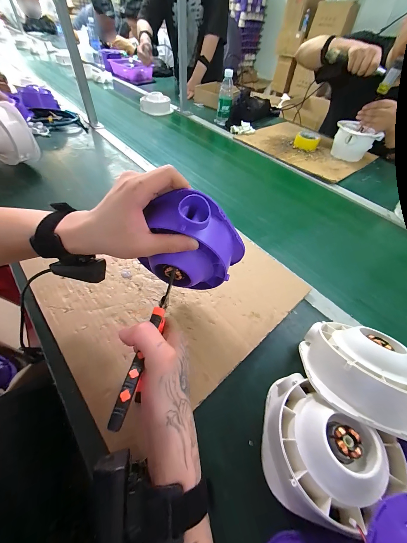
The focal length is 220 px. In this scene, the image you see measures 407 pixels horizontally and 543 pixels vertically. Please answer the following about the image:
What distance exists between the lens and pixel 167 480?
0.560 feet

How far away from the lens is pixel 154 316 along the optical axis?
0.22 m

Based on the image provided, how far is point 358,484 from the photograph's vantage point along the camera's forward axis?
0.20 meters

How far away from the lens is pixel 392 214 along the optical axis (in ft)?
2.04

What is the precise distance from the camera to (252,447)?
0.26 meters

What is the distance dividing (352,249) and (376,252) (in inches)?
2.31

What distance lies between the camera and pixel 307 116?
1447mm

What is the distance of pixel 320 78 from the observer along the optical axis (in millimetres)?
932

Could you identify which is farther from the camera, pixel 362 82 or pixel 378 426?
pixel 362 82

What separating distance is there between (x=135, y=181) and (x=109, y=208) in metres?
0.04

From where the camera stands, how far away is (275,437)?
10.40 inches

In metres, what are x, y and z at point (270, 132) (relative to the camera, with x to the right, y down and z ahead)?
(0.308, -0.633, 0.985)

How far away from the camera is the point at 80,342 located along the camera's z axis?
0.32 metres

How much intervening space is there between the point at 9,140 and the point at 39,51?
1.82 m

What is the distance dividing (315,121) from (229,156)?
3.564 feet

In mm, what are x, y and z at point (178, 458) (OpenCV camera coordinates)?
(-20, 152, 175)

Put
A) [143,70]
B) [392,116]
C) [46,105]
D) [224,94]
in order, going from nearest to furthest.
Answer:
[392,116] → [46,105] → [224,94] → [143,70]

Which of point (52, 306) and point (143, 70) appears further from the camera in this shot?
point (143, 70)

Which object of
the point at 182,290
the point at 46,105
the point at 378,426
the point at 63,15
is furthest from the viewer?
the point at 46,105

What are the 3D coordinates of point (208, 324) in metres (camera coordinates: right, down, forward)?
(0.009, 0.087, 0.350)

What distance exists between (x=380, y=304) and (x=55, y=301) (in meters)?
0.61

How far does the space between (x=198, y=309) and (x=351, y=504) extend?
0.874 ft

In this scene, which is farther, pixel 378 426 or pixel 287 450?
pixel 287 450
